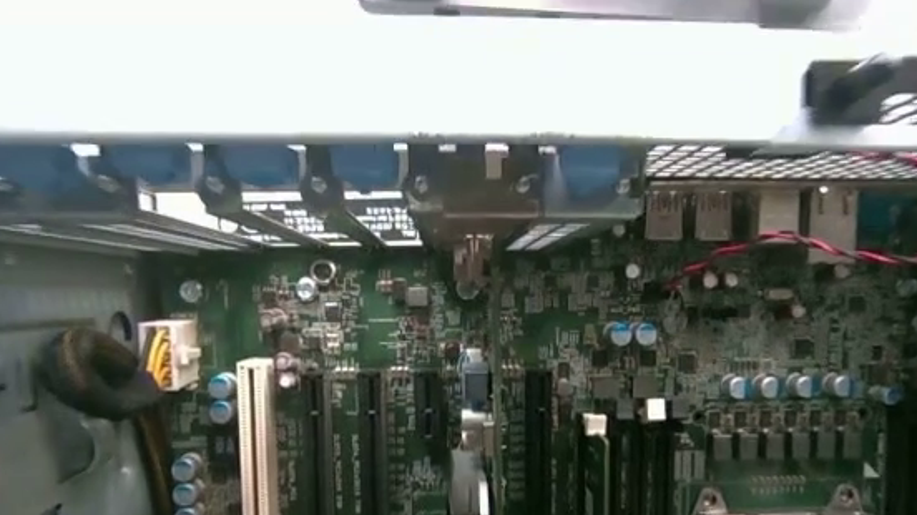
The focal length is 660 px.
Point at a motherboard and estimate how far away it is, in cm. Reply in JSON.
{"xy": [670, 401], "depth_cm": 23.1}
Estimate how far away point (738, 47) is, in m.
0.092
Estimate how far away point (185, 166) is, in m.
0.123
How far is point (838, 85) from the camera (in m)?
0.093
